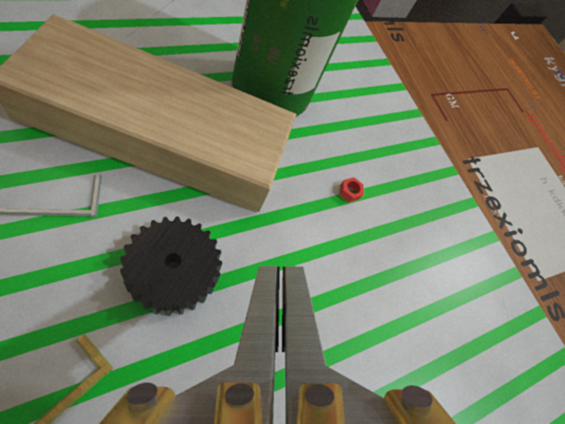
(1) What translation, sideways and vertical only, points the jaws at the block located at (x=146, y=111)? (Unit: cm) Answer in JSON. Use signs: + is left and up.
Solution: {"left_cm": 6.6, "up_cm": 4.9}
(2) What is the distance between the camera and the hex key located at (x=62, y=212)? (Unit: cm) Answer in JSON.
Solution: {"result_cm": 17.1}
(3) Which way is the nut located at (x=355, y=186) from the fingertips, left or right, and how far? (Unit: cm) Answer in JSON. Use signs: + is left.
Solution: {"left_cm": -4.5}
(4) How far to the side of the end effector does the hex key located at (x=62, y=212) lie? (Unit: cm) Answer in JSON. Positive means left.
Solution: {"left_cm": 10.3}
(5) depth of the point at (x=120, y=309)
(Unit: cm) Answer in JSON.
Solution: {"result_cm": 16.2}
(6) left or right for the hex key located at (x=84, y=385)
Answer in JSON.
Solution: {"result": "left"}
(7) On which side, left or right, of the fingers is the gear located at (x=163, y=279)? Answer in JSON.
Solution: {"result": "left"}
